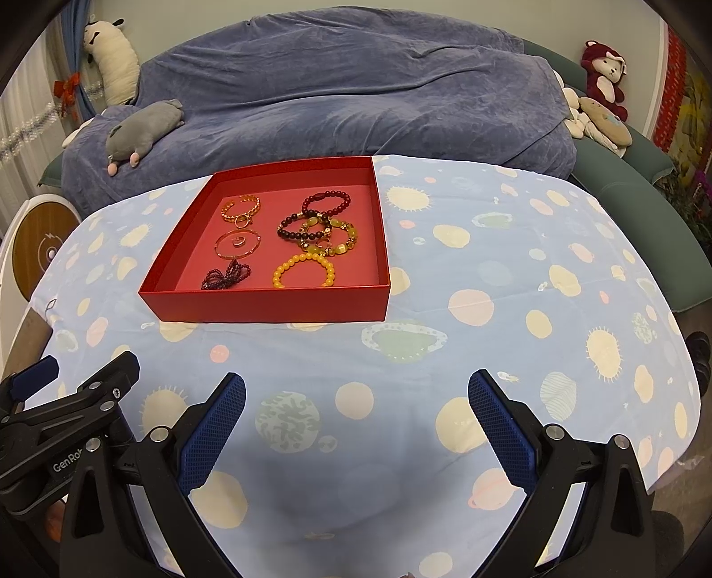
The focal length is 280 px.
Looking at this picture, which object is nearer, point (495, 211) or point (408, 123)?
point (495, 211)

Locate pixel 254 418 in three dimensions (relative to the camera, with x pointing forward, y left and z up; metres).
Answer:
(0.191, 0.080, -0.102)

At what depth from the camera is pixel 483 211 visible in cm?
35.9

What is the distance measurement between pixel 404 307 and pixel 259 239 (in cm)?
19.2

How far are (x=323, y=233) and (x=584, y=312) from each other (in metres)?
0.325

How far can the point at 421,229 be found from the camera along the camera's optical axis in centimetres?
32.9

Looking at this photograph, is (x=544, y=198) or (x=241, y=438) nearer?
(x=241, y=438)

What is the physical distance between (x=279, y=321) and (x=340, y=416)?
3.99 inches

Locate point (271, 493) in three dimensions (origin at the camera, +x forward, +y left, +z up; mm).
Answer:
(154, 62, -148)

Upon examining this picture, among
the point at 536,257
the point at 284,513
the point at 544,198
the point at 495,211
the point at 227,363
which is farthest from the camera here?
the point at 544,198

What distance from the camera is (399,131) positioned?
2.574 ft

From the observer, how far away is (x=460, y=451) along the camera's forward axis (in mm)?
171

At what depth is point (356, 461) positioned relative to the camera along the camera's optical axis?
0.562ft

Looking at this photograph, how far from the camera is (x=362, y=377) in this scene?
0.214 m

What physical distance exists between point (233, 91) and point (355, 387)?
4.474 ft

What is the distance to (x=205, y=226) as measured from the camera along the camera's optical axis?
1.134 feet

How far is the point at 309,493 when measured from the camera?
0.510 ft

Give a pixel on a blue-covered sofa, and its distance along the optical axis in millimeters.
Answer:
(356, 88), 961 millimeters

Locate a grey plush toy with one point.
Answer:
(144, 126)
